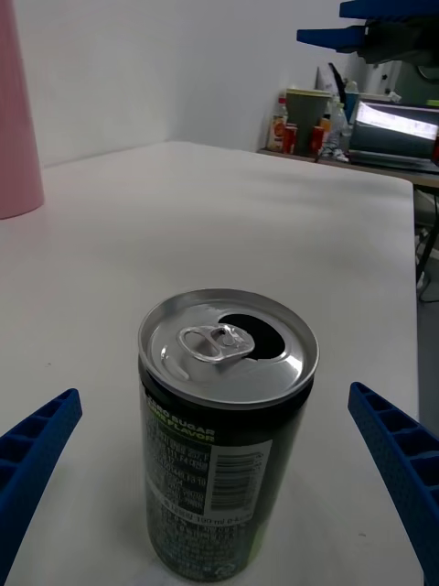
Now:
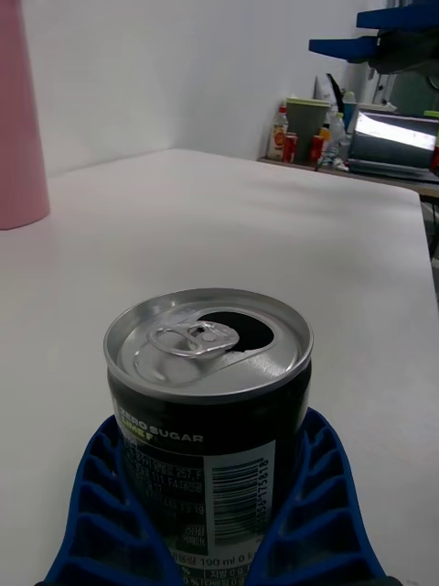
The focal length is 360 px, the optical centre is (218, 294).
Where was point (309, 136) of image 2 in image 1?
[309, 127]
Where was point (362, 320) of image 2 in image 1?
[338, 303]
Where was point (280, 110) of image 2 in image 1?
[279, 101]
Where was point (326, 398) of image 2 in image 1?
hidden
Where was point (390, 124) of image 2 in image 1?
[392, 113]
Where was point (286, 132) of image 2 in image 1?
[286, 123]
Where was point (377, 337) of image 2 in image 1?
[350, 318]
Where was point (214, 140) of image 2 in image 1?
[212, 132]
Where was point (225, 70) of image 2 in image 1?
[222, 62]
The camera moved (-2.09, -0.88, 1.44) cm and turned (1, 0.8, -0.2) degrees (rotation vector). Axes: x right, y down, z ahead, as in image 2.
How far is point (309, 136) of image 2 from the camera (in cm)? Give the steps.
Match in image 1: (309, 127)
Lens distortion: small
Without the rotation = (309, 127) rotated by (-1, -0.8, 0.2) degrees = (304, 135)
Parallax in x = 304 - 309 = -5 px, too small to triangulate
Depth ~ 160.6 cm
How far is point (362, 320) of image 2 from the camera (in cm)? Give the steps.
Match in image 1: (338, 303)
Lens distortion: small
Without the rotation = (338, 303) rotated by (-1, -0.8, 0.2) degrees = (332, 310)
Parallax in x = 332 - 362 = -30 px
Pixels from centre = 332 - 218 = 114 px
Depth = (focal length * move right - pixels from centre * move ahead) / parallax = (360 * (-2.09) - 114 * 1.44) / (-30) = (-752.4 - 164.16) / (-30) = -916.56 / (-30) = 30.6 cm
